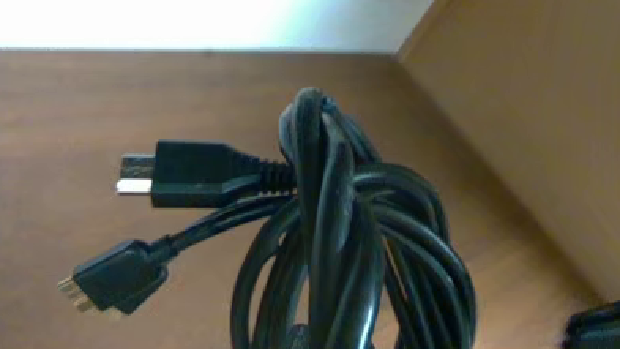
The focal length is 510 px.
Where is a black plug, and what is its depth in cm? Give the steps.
Location: (197, 176)
Opposite edges: (205, 142), (205, 207)
Span in pixels = 207 - 142 = 65 px
Physical span: about 2.1 cm
Depth = focal length * physical span / span in pixels = 510 * 2.1 / 65 = 16.5 cm
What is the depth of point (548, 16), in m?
0.84
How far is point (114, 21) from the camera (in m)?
0.59
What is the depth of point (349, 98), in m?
0.83
